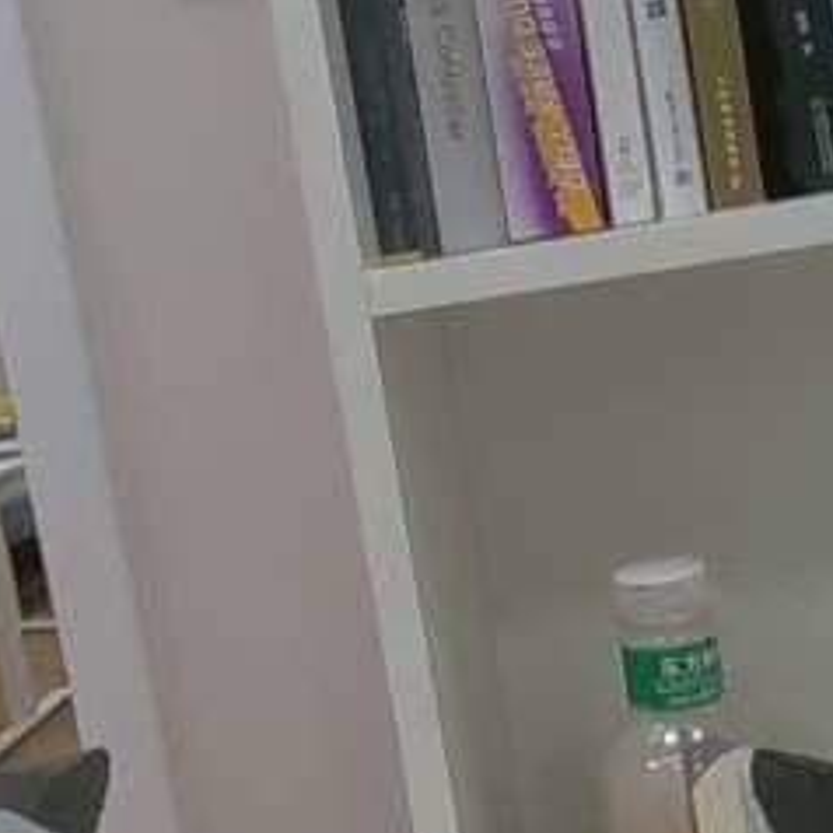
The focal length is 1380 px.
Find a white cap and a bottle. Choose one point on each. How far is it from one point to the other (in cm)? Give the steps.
White cap: pixel (656, 589), depth ≈ 56.6 cm
Bottle: pixel (673, 729), depth ≈ 57.1 cm
Offset across the image ≈ 5.9 cm
Depth offset = 57.1 - 56.6 = 0.5 cm
Total distance = √(offset across the image² + depth offset²) = √(5.9² + 0.5²) = 5.9 cm
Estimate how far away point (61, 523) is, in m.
0.833
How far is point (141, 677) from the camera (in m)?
0.841
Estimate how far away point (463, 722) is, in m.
0.627
